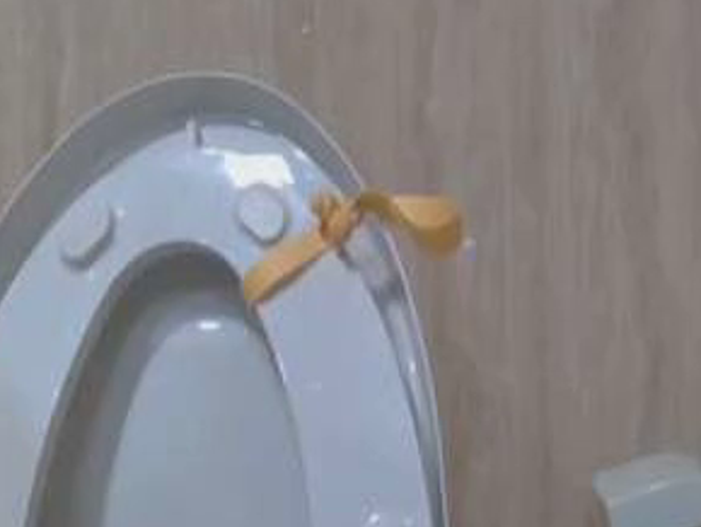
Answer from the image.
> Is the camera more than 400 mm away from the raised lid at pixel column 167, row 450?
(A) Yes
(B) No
A
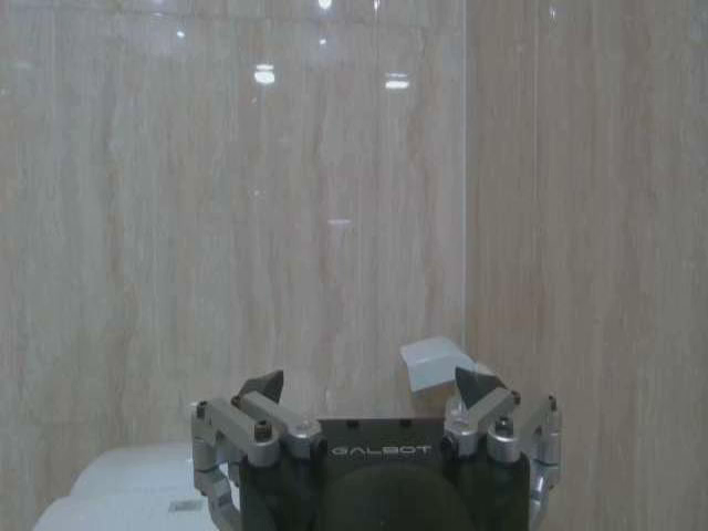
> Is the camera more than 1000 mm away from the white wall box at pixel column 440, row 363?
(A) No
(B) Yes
A
